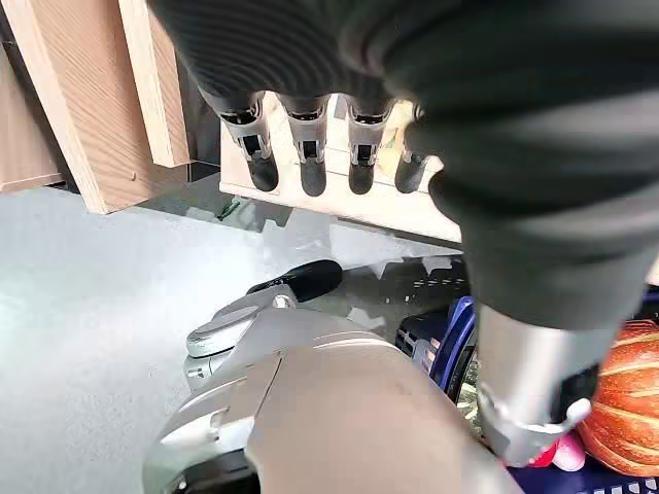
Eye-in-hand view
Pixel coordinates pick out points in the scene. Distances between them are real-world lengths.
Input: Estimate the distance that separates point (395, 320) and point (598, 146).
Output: The distance is about 0.654 meters.
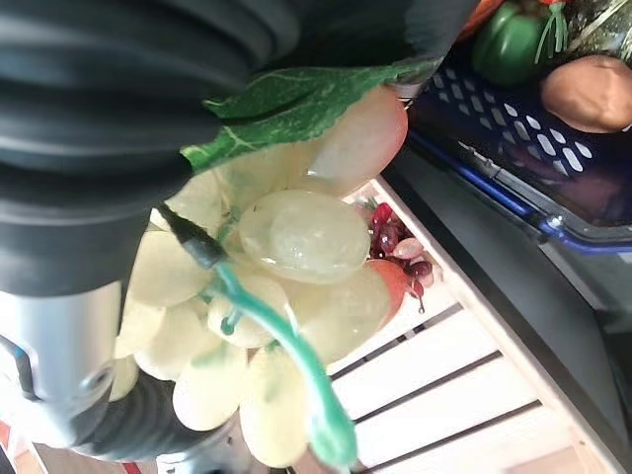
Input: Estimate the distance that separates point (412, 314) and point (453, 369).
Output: The distance is about 0.092 meters.
